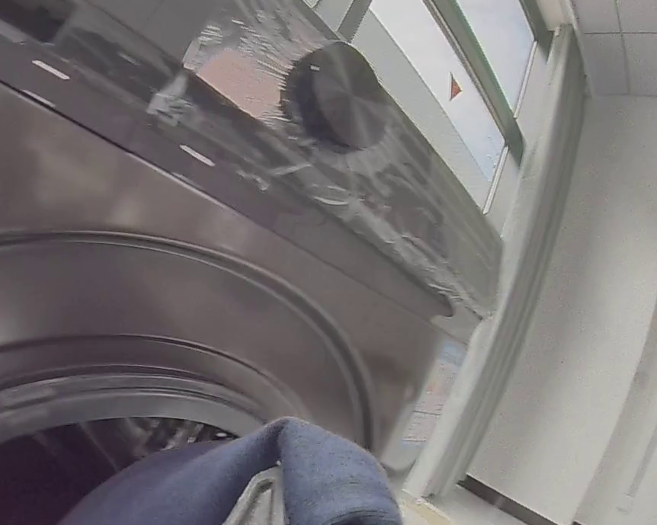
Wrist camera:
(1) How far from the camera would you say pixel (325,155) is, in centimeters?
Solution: roughly 19.9 centimeters
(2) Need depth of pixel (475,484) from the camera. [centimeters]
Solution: roughly 219.3 centimeters
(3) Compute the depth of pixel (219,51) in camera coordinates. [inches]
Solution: roughly 5.9 inches
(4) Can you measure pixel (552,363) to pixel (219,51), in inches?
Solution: roughly 100.9 inches
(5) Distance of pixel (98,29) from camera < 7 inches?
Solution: yes
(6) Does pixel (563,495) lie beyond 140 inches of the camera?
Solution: no
